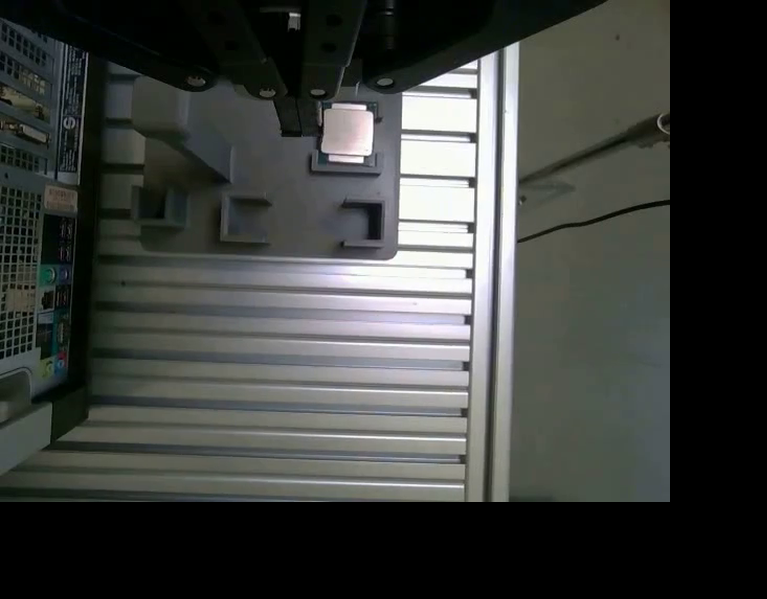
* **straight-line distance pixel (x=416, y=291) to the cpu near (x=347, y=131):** 0.147 meters
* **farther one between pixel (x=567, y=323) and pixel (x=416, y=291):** Pixel (x=567, y=323)
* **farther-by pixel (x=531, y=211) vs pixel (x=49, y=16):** 1.119 meters
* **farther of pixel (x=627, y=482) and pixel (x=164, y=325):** Pixel (x=627, y=482)
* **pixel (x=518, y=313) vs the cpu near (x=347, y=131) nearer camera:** The cpu near (x=347, y=131)
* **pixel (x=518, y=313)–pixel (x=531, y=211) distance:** 0.297 meters
